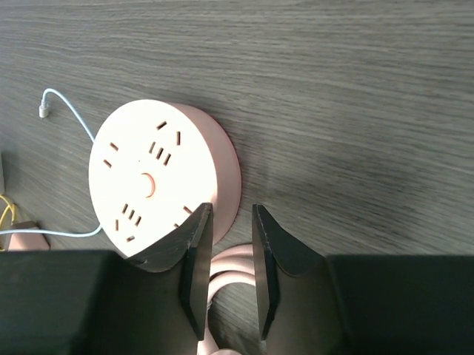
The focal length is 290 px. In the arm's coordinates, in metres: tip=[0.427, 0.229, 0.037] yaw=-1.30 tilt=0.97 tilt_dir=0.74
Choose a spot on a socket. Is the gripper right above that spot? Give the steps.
Socket: pixel (164, 159)
Going straight down, the gripper lands at: (256, 206)
Error right in the image ≈ -0.043 m
Error up in the image ≈ 0.027 m
Image right, in the arm's axes = (cos(yaw), sin(yaw)) = (cos(-1.30), sin(-1.30)) = (0.267, -0.964)
Image up, in the arm's axes = (-sin(yaw), cos(yaw)) = (0.964, 0.267)
Move = error right × image right + error up × image up = -0.043 × (0.267, -0.964) + 0.027 × (0.964, 0.267) = (0.015, 0.049) m
New position = tip + move = (0.427, 0.229) + (0.015, 0.049) = (0.442, 0.278) m
Length of the move = √(0.015² + 0.049²) = 0.051 m
Lined up (within 0.02 m)? 0.051 ≥ 0.02, so no
